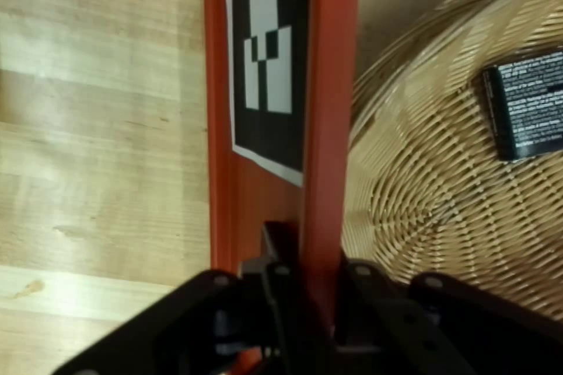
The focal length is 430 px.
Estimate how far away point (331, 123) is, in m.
0.109
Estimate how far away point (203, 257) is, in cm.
25.2
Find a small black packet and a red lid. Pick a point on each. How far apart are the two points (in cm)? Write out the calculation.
Small black packet: at (543, 99), depth ~ 20.3 cm
Red lid: at (324, 146), depth ~ 11.0 cm
Offset across the image ~ 13.1 cm
Depth offset = 20.3 - 11.0 = 9.3 cm
Straight-line distance = sqrt(offset across the image**2 + depth offset**2) = sqrt(13.1**2 + 9.3**2) = 16.1 cm
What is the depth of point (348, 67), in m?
0.105
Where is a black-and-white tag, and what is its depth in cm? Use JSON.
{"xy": [272, 53], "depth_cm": 13.7}
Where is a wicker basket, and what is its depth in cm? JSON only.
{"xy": [432, 216], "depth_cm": 23.1}
